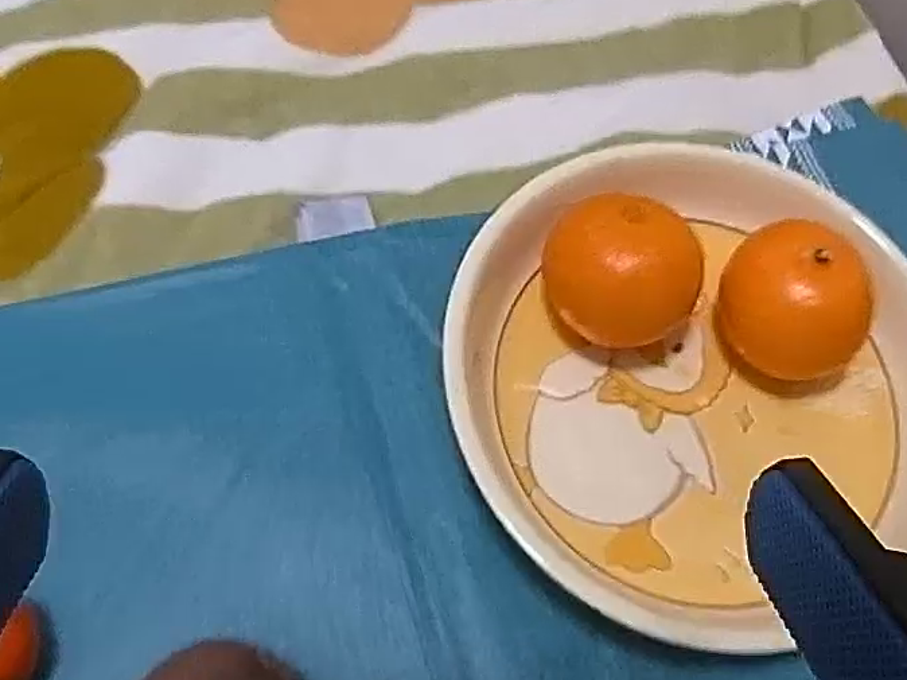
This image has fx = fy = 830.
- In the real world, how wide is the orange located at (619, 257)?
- 0.056m
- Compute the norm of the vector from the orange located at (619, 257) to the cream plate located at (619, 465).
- 0.071m
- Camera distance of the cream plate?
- 0.266m
